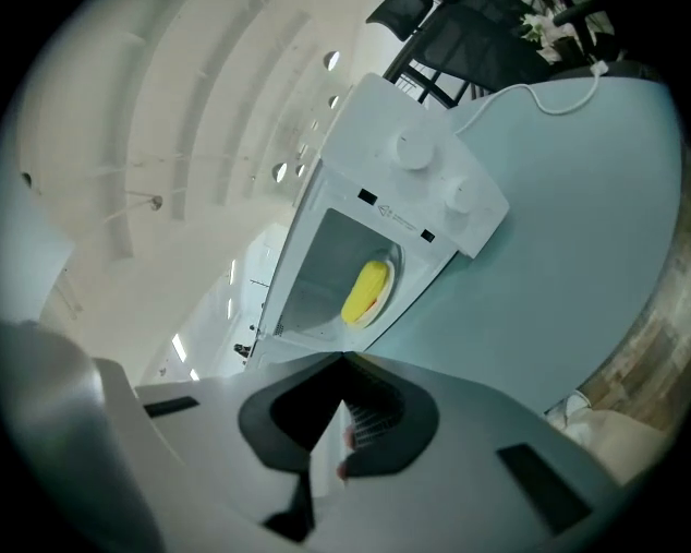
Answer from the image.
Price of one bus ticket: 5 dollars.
Depth reading at the corn at (364, 290)?
Answer: 30.9 cm.
does the camera sit more than 800 cm from pixel (265, 192)
Answer: No.
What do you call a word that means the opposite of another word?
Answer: An antonym
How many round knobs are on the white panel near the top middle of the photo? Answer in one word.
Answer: Two
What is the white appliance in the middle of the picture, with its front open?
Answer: It is a microwave oven.
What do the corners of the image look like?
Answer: The corners are dark, as with a very wide fisheye lens.
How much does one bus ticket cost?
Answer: One bus ticket costs 5 dollars.
Looking at this photo, would you say pixel (416, 315) is nearer to the camera than pixel (411, 214)?
Answer: No.
What's the range from the camera to the pale round plate at (389, 284)?
Answer: 28.9 cm.
